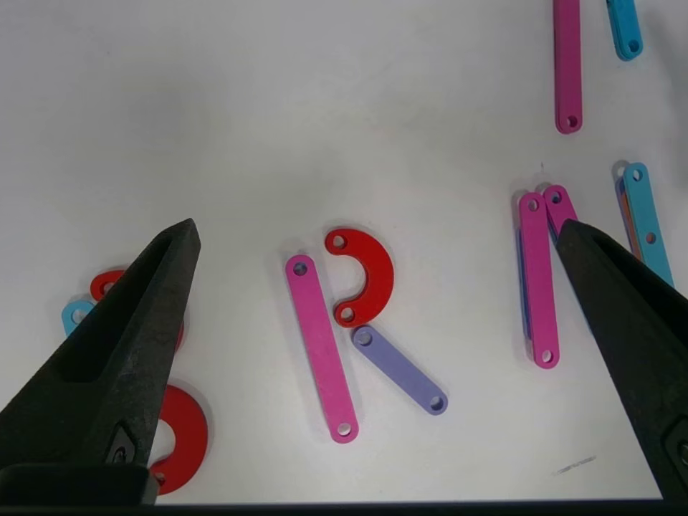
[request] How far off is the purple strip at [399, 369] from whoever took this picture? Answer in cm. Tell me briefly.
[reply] Maybe 32.6cm.
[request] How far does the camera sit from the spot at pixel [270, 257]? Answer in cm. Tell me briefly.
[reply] 31.6cm from the camera.
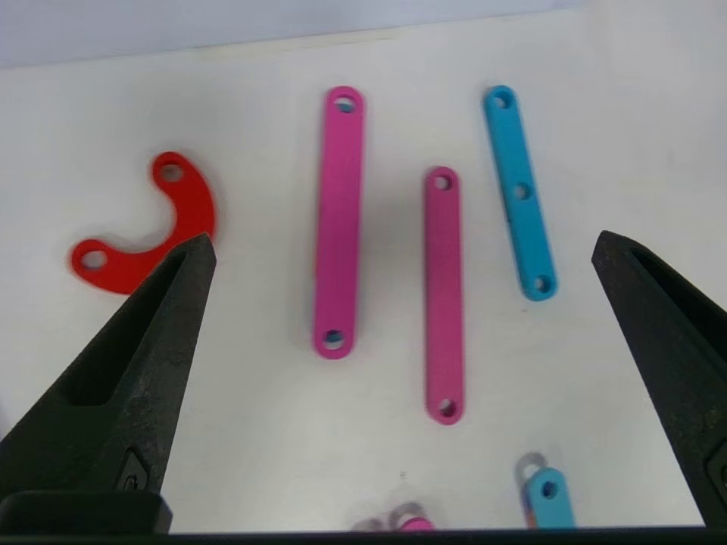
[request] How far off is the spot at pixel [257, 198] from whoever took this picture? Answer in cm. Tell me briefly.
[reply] Maybe 23.5cm.
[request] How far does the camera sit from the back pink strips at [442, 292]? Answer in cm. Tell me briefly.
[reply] 24.3cm from the camera.
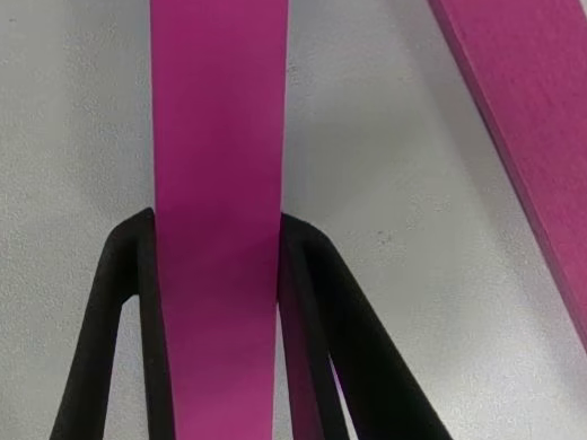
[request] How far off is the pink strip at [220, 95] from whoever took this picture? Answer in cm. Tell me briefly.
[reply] Maybe 10.4cm.
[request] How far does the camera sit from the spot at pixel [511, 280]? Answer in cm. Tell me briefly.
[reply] 13.9cm from the camera.
